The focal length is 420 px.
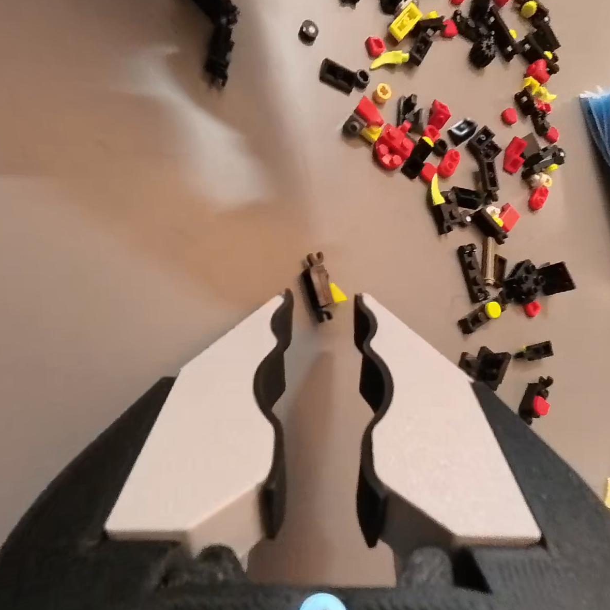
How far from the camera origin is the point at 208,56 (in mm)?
167

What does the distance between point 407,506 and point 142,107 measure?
6.28 inches

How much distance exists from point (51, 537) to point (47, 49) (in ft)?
0.517

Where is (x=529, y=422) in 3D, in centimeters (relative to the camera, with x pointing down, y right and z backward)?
(5.8, 11.0, -19.5)

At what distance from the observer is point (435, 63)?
8.75 inches

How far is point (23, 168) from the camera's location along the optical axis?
142mm

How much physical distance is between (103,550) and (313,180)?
6.05 inches

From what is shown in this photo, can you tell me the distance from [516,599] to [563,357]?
0.666 ft

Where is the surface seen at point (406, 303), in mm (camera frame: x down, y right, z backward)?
(0, 47, -187)

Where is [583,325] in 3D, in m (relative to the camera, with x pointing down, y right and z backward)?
(0.012, 0.160, -0.230)

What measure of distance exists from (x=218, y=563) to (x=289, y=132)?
0.542 feet

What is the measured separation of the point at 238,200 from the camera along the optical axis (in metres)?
0.167

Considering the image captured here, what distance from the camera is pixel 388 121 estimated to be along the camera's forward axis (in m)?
0.204

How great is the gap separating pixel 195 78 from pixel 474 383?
0.154 m

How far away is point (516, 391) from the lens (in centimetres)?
20.2

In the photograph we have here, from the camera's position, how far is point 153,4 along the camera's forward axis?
16.9cm

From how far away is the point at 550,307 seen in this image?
8.75 inches

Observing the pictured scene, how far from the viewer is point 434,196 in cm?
19.9
